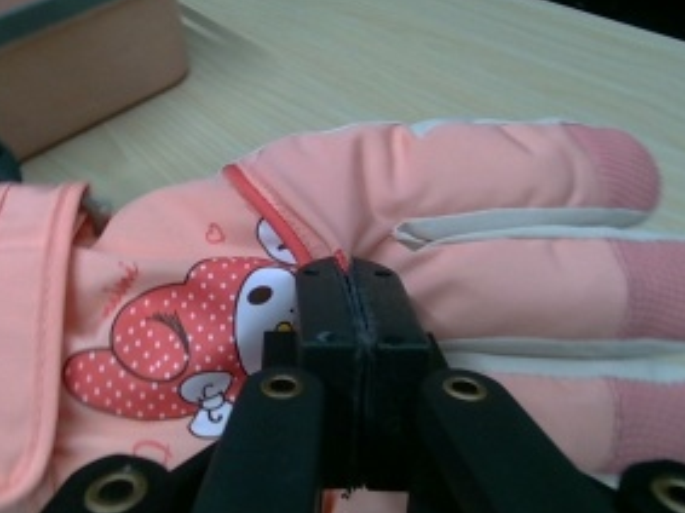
Any idea how far point 528,330 is from point 209,250, in centimetres? No need to be exact.
7 centimeters
Any idea how far point 620,410 is from point 158,141, in centimetres? No need to be exact.
30 centimeters
Any idea how far point 470,47 is from point 327,306, in centimetres? No need to be exact.
34 centimeters
How far is point 158,141 from me, looking through this camera, in centimetres? No need to be exact.
33 centimeters
From where this photo was taken, how far away is point 528,330, in centimetres? No need to be exact.
12 centimeters
what depth is point 209,250 at
In centimetres, please. No need to be exact.
12 centimeters
Given 20 centimeters, is point 327,306 nearer the camera than that?
yep
Quick sanity check: point 519,66 more than 10 centimeters out from the camera?
yep
